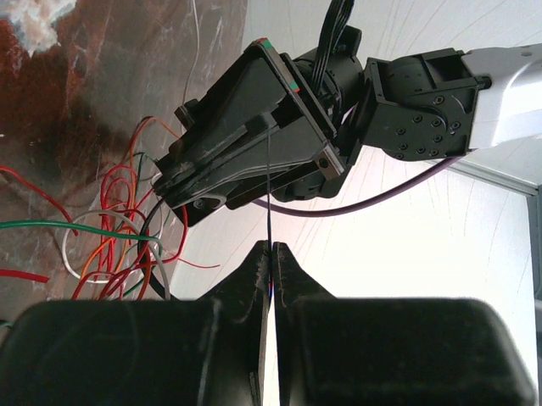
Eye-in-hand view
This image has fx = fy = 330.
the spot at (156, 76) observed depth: 10.0in
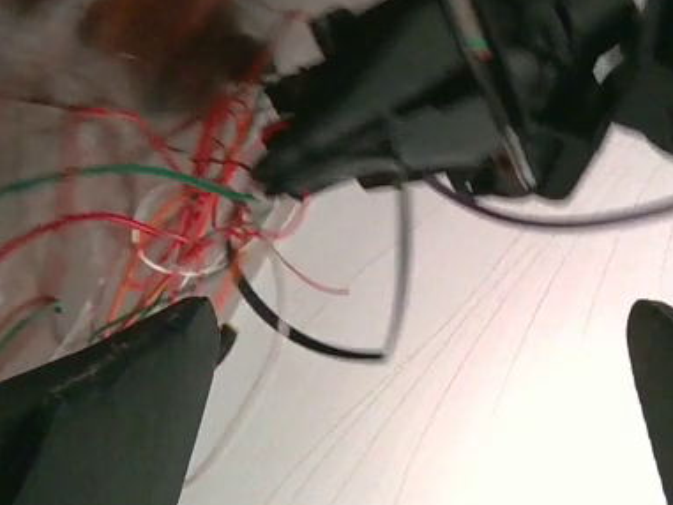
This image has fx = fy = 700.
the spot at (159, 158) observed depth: 10.1in
